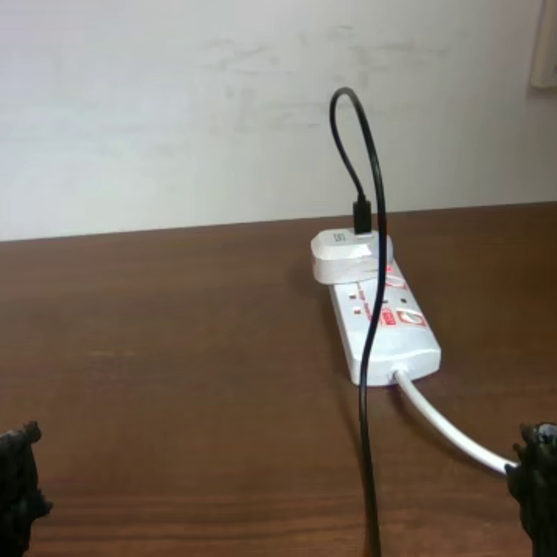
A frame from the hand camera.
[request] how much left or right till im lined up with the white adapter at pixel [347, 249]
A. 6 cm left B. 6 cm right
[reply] B
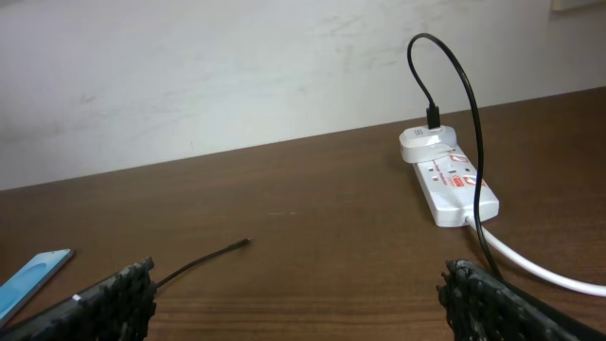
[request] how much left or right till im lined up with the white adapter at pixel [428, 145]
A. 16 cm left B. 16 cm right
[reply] B
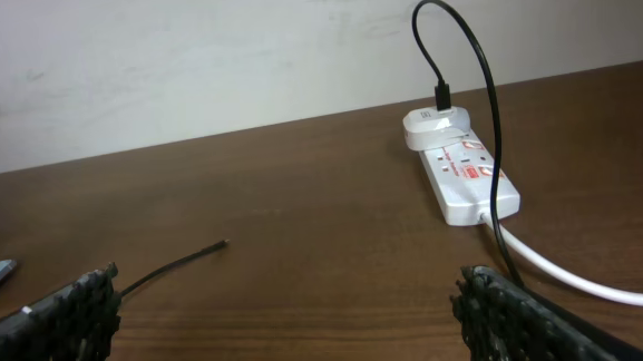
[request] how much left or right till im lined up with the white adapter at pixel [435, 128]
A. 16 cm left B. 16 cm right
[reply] B
